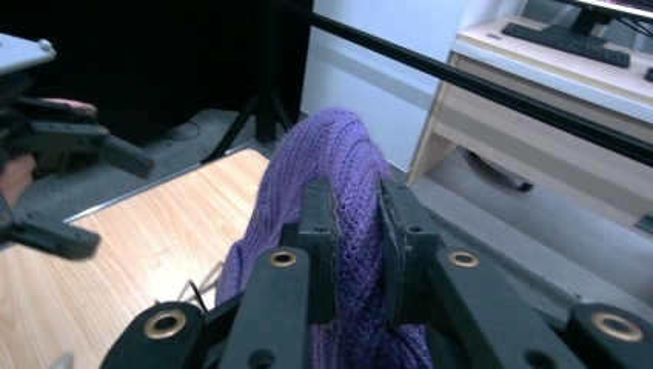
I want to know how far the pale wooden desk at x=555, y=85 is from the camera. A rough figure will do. 105 cm
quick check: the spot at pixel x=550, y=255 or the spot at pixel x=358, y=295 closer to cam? the spot at pixel x=358, y=295
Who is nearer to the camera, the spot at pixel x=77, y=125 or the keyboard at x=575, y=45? the spot at pixel x=77, y=125
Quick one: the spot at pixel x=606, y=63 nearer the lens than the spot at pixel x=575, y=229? yes
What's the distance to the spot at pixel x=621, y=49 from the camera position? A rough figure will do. 129 cm
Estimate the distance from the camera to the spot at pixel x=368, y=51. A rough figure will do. 147 cm
